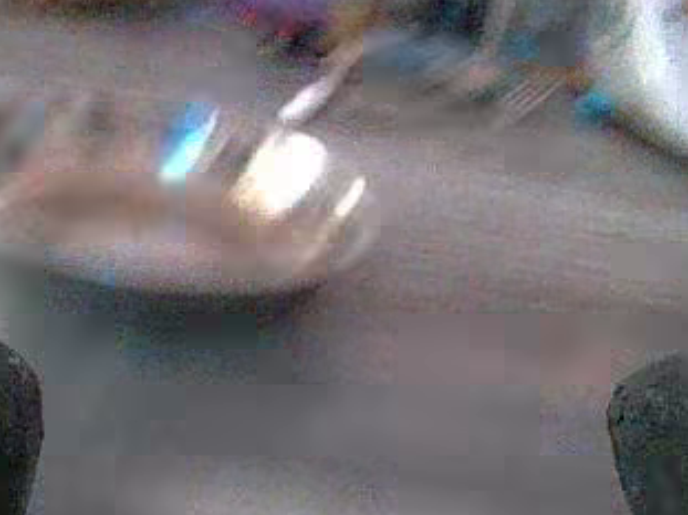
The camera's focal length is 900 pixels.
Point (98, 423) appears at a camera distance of 20.2cm.
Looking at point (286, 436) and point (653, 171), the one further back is point (653, 171).
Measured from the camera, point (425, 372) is 26.6cm away.
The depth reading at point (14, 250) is 23.4cm.
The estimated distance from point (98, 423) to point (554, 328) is 17.2cm.
